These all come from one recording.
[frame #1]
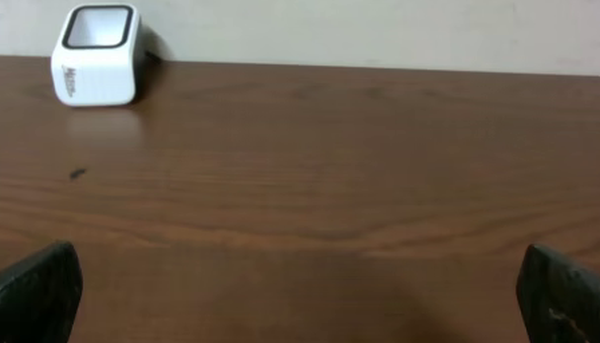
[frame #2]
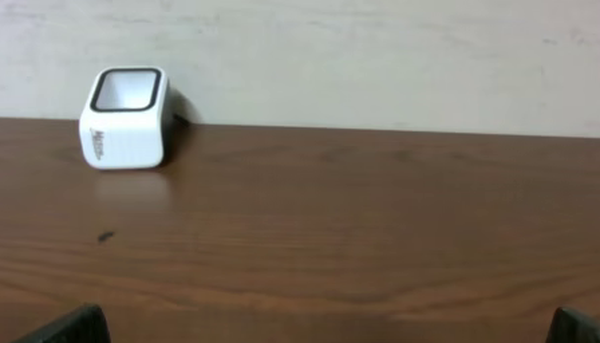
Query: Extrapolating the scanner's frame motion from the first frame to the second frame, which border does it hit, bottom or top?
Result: Bottom.
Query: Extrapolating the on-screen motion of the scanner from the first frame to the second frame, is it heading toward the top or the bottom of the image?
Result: The bottom.
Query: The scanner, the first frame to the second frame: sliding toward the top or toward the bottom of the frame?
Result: Toward the bottom.
